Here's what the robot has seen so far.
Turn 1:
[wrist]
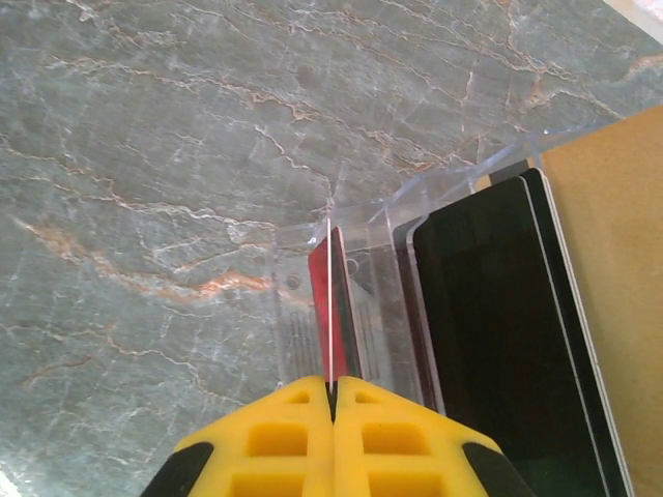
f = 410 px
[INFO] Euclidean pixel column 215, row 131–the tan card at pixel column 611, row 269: 17.8 cm
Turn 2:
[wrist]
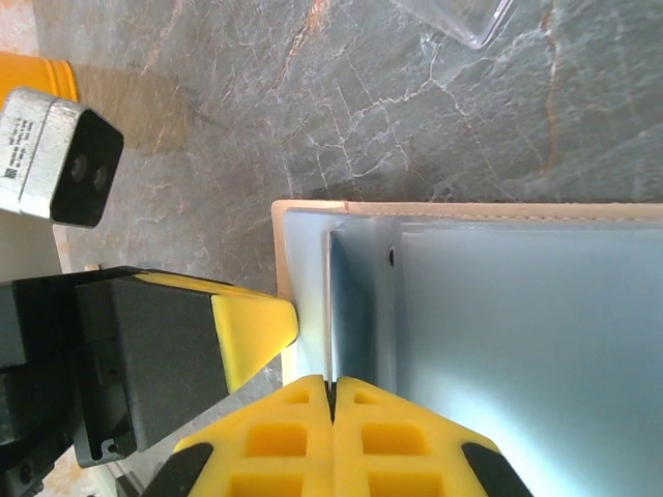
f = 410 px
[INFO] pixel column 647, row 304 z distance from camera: 8.3 cm
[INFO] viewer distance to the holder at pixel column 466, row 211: 11.5 cm
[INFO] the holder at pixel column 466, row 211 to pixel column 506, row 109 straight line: 2.9 cm
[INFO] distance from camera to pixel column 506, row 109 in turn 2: 10.3 cm
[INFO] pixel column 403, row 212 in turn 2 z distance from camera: 13.0 cm
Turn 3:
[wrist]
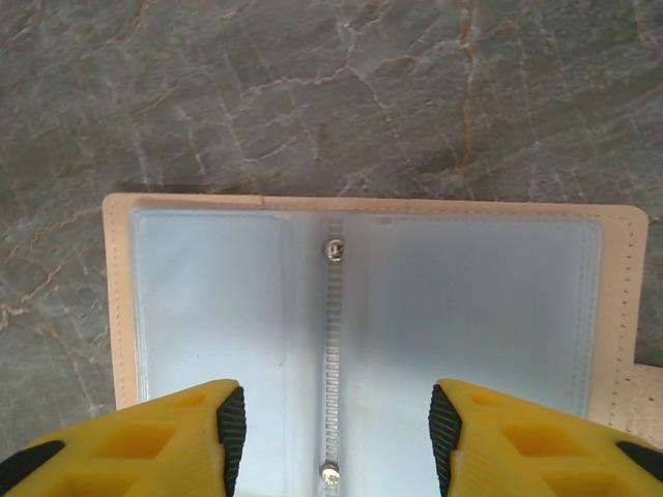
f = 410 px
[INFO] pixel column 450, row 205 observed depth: 11.1 cm
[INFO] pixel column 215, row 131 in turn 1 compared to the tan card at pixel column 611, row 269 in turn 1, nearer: the tan card at pixel column 611, row 269 in turn 1
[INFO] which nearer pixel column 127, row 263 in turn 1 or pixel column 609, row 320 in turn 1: pixel column 609, row 320 in turn 1
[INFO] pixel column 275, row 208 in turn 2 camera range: 18.1 cm
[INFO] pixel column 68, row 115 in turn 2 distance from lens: 13.9 cm
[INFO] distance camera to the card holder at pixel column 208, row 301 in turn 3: 12.7 cm
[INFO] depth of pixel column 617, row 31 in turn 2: 8.4 cm
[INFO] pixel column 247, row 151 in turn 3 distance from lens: 12.6 cm
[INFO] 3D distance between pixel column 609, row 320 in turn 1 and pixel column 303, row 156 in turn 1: 15.0 cm
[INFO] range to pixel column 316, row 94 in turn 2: 15.3 cm
